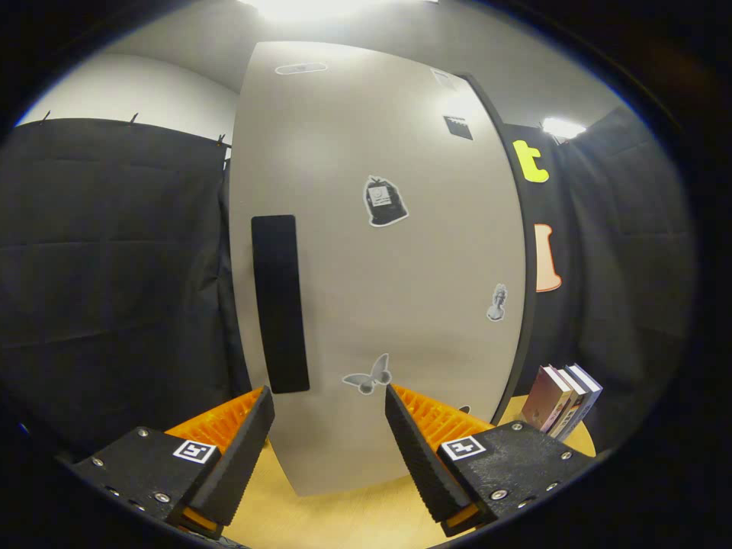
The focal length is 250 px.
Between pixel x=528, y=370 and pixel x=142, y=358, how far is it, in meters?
Roughly 1.487 m.

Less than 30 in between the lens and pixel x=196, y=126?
no

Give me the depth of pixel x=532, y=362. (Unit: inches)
Its depth is about 30.3 in.

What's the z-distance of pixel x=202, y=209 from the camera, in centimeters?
I'd say 93.5 cm.

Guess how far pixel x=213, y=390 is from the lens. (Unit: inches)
The depth is 32.3 in.

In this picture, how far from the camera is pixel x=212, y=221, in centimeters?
Looks like 97.8 cm.

